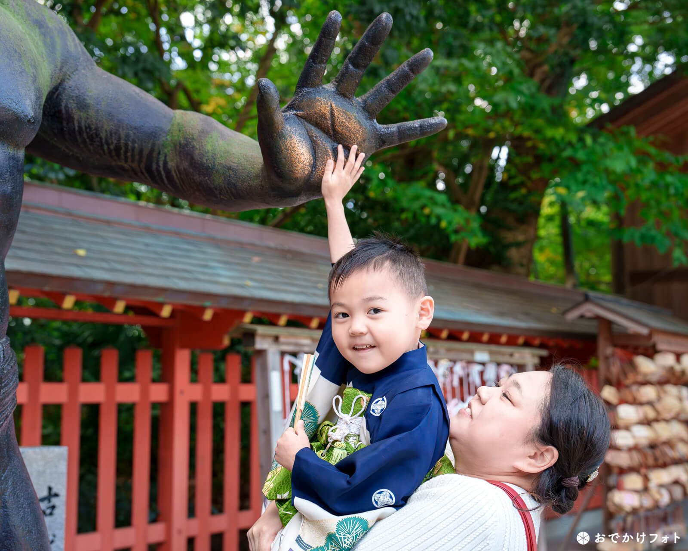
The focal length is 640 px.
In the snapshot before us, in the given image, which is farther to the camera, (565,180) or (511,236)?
(511,236)

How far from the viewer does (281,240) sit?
220 inches

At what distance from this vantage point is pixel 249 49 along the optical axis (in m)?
7.64

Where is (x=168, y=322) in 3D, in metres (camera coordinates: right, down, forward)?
(-1.19, 0.32, 4.34)

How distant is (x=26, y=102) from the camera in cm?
131

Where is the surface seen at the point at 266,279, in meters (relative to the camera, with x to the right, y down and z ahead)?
(-0.52, 0.03, 4.33)

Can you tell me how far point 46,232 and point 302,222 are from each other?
4419mm

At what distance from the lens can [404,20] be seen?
5094mm

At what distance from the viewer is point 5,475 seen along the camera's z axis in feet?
4.31

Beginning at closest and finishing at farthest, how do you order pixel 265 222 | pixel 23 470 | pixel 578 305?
pixel 23 470
pixel 578 305
pixel 265 222

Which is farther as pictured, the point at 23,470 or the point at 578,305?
the point at 578,305

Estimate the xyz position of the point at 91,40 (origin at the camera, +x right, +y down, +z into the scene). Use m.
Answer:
(-2.05, -1.91, 5.18)

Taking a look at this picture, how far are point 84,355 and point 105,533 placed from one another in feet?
7.46

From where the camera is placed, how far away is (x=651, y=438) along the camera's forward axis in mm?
5742

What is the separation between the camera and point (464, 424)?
1.45 metres

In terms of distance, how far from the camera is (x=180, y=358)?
430cm

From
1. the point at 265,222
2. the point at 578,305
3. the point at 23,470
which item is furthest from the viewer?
the point at 265,222

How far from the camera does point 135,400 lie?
4047 millimetres

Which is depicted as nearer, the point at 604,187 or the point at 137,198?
the point at 604,187

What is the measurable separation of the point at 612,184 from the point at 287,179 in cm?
581

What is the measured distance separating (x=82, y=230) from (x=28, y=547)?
2977 millimetres

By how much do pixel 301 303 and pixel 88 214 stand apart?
5.37 feet

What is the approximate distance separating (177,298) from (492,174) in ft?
20.6
